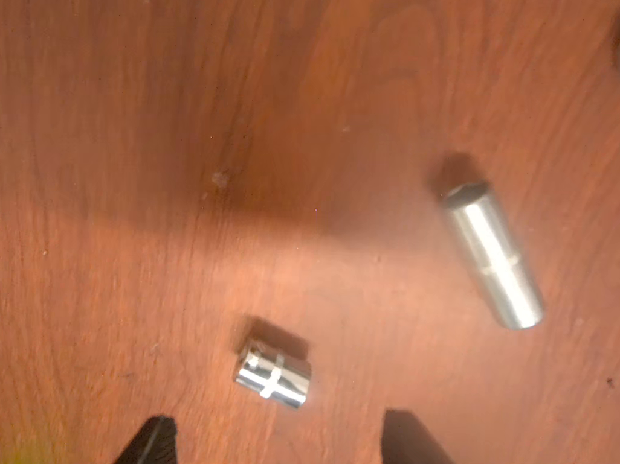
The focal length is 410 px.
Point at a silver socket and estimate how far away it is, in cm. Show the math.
Location: (471, 205)
Endpoints: (461, 186), (526, 328)
Span in the image = √((526 - 461)² + (328 - 186)²) = 156 px
True span ≈ 5.1 cm
Depth = focal length × true span / span in the image = 410 × 5.1 / 156 = 13.4 cm
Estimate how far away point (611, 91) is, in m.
0.132
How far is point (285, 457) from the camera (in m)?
0.178
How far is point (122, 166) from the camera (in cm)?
14.4
